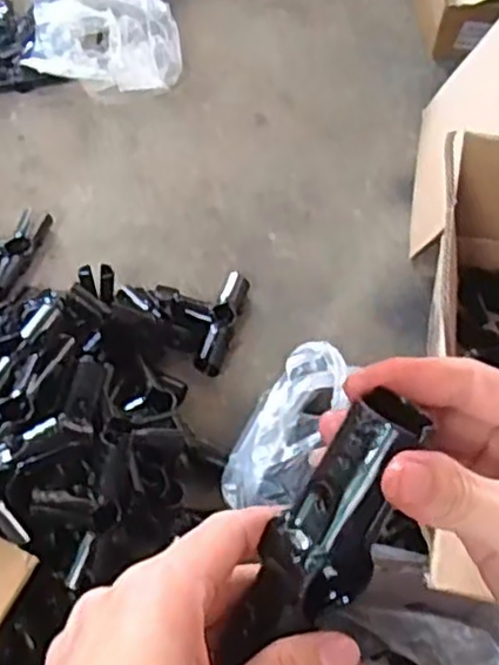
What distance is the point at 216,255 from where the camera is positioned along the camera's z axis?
1.00m

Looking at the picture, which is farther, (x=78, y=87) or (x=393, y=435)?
(x=78, y=87)

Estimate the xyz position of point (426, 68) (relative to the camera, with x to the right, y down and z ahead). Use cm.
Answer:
(29.6, -44.1, 128.0)

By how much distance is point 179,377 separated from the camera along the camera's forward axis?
0.89 meters

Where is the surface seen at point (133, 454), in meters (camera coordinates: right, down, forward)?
(-0.103, 0.107, 0.691)

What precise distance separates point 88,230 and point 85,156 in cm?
14.7

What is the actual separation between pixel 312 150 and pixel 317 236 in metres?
0.16

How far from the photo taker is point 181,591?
0.25 m

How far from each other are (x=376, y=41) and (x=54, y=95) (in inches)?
22.04

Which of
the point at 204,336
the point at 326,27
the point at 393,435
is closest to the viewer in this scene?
the point at 393,435

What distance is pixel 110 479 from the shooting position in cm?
66.5

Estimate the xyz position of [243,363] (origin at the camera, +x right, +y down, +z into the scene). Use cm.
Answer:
(-0.7, 3.6, 90.6)

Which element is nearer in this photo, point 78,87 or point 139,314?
point 139,314

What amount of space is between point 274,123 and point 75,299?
462mm

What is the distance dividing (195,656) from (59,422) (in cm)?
45.1

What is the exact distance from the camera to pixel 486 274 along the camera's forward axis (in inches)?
34.30

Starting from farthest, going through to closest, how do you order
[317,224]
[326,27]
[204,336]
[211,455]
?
[326,27] > [317,224] > [204,336] > [211,455]

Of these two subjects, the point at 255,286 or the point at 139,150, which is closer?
the point at 255,286

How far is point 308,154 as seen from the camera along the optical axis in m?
1.13

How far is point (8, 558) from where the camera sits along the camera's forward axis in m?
0.64

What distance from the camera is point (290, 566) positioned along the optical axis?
0.29 metres

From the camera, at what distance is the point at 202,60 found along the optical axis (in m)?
1.23

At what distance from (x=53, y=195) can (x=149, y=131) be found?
184mm
